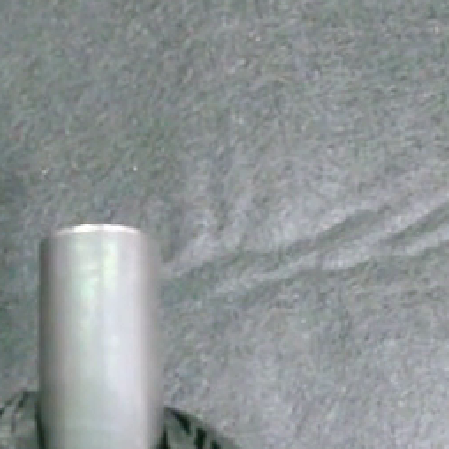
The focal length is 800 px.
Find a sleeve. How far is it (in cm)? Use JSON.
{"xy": [101, 326], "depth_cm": 12.6}
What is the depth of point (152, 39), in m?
0.170
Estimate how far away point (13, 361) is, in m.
0.169
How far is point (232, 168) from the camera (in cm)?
17.0
